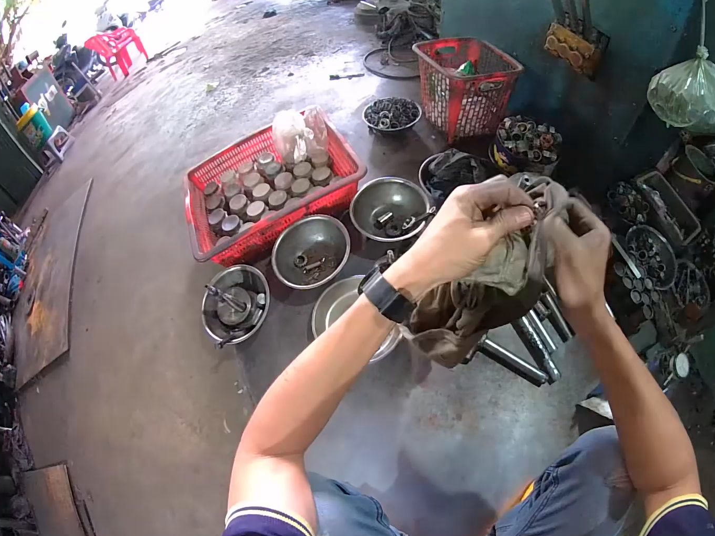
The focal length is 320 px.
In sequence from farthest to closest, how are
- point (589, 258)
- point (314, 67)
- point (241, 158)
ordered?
point (314, 67) > point (241, 158) > point (589, 258)

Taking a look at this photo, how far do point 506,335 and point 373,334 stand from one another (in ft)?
1.632

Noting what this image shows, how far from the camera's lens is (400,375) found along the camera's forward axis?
2.170ft

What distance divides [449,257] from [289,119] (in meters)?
0.733

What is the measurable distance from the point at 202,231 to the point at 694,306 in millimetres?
1324

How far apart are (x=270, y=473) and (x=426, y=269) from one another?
22.8 centimetres

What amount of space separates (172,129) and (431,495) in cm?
169.8

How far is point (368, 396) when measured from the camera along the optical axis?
654 millimetres

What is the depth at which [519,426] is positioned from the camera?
56.4 cm

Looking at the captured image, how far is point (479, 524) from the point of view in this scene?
46.9cm

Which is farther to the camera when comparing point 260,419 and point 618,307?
point 618,307

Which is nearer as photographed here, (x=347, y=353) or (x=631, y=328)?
(x=347, y=353)

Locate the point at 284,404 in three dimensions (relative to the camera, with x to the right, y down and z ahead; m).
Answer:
(-0.068, 0.120, 0.264)

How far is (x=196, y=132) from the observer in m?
1.188

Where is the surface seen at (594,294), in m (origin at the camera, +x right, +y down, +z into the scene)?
(0.205, 0.022, 0.224)

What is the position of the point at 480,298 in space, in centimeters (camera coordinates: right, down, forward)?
(13.8, 3.4, 34.1)

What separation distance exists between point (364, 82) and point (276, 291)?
0.942 m

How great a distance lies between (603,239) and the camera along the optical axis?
0.233 m

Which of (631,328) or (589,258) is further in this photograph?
(631,328)

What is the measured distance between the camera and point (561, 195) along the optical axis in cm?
23.6

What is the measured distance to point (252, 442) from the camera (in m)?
0.265

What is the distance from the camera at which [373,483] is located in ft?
1.832

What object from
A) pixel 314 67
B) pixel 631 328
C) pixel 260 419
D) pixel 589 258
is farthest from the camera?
pixel 314 67
